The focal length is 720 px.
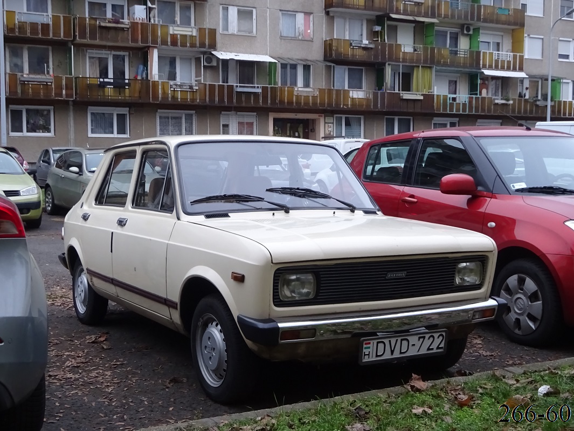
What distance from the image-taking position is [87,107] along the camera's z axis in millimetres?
38586

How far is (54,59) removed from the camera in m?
37.4

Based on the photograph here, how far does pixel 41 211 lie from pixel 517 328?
11.8 metres

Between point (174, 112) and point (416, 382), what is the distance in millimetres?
37066

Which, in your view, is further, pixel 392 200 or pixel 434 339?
pixel 392 200

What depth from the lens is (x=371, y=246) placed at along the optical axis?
4.26 metres

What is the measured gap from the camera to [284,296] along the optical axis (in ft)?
13.4

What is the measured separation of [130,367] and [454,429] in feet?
8.80

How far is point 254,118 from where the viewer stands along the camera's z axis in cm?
4203

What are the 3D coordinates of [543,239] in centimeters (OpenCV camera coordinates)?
(212, 20, 591)

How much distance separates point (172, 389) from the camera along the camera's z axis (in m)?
4.92

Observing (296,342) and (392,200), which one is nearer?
(296,342)

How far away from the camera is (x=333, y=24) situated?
43.7m

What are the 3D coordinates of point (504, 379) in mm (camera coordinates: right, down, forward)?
(1397, 1054, 4603)

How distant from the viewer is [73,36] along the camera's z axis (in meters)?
36.8

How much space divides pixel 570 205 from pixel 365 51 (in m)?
39.0

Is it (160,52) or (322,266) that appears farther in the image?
(160,52)

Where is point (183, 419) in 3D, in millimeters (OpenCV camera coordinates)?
(-624, 1228, 4312)

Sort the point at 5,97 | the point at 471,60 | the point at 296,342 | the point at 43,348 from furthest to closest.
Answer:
the point at 471,60 > the point at 5,97 > the point at 296,342 > the point at 43,348

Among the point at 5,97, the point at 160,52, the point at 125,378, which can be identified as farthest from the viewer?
the point at 160,52

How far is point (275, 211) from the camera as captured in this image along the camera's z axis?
5.16m

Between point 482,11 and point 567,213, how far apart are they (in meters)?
44.6

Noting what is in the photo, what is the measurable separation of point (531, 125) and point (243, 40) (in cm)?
2060
